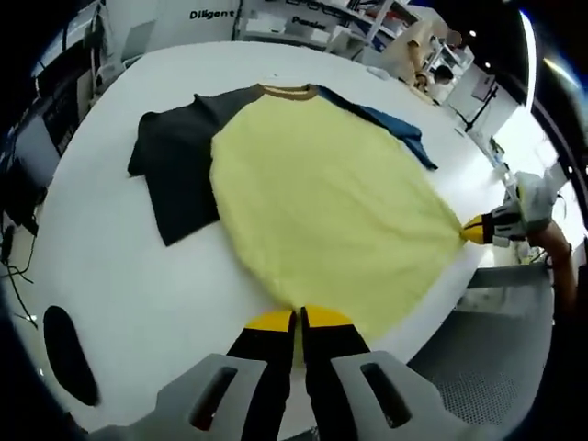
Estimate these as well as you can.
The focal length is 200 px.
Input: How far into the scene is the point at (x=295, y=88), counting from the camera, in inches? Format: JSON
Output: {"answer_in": 13.7}
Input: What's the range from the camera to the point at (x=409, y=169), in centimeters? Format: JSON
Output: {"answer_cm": 31.0}
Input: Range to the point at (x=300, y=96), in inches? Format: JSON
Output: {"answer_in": 13.1}
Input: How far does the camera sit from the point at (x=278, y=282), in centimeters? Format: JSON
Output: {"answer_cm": 15.0}
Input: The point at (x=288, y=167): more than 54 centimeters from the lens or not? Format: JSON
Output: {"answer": false}
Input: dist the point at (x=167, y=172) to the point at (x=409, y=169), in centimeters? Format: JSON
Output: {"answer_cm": 37.5}
